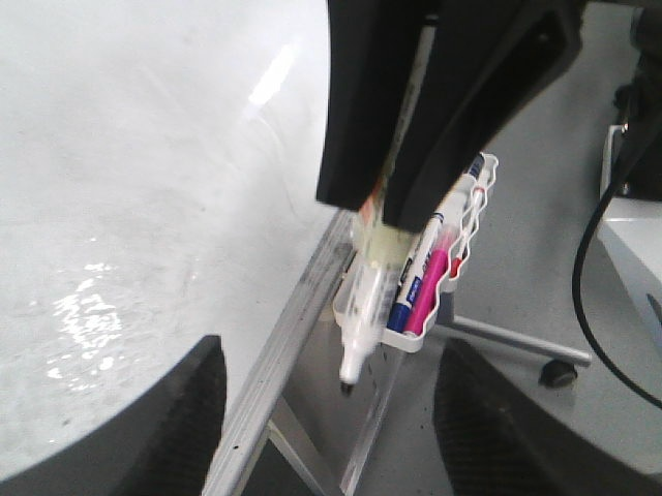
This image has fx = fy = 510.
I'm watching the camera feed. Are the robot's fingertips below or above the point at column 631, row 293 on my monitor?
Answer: below
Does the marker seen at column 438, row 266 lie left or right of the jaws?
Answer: right
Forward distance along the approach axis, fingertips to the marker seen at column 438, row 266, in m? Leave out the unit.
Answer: 0.340
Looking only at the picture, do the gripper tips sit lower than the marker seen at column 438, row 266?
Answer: yes
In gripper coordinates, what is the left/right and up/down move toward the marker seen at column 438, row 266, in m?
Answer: right: 0.106, down: 0.131
